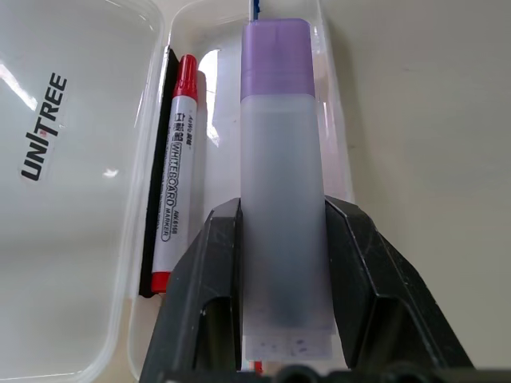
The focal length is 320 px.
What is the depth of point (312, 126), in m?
0.10
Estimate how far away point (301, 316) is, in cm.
8.1
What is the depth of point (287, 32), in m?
0.11
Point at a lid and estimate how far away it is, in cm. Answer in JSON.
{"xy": [85, 137], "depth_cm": 14.3}
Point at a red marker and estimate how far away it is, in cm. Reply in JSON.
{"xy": [171, 243], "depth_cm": 13.6}
